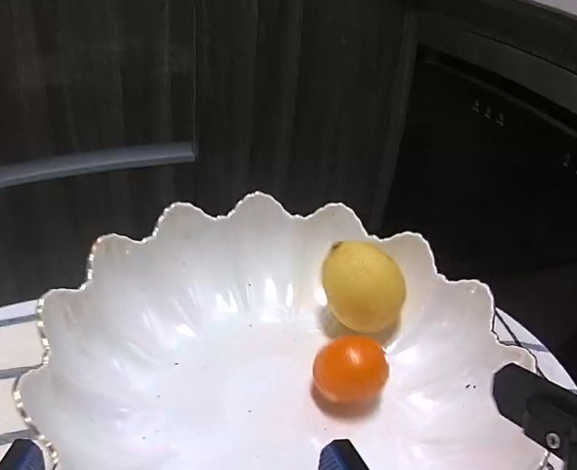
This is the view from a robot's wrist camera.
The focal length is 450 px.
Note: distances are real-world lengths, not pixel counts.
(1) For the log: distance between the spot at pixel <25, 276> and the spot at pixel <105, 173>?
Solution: The distance is about 26.1 centimetres.
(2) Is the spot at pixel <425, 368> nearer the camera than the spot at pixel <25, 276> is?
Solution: Yes.
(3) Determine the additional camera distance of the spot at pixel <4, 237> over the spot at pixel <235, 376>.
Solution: I'd say 40.8 centimetres.
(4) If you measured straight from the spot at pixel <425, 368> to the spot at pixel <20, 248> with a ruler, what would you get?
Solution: That's roughly 71.8 centimetres.
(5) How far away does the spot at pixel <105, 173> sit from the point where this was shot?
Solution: Around 71.4 centimetres.
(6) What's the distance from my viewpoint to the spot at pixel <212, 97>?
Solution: It's 73.1 centimetres away.
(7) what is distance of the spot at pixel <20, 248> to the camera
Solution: 71.0 centimetres.
